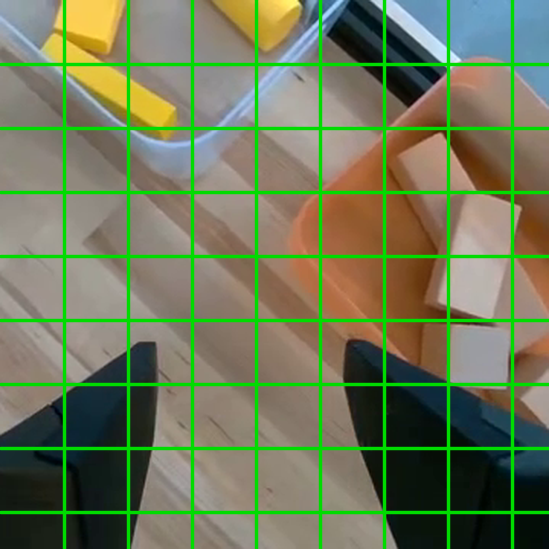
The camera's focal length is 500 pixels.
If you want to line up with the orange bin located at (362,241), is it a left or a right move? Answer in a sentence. That's right.
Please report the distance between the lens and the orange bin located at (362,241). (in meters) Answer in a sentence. The camera is 0.278 m from the orange bin located at (362,241).
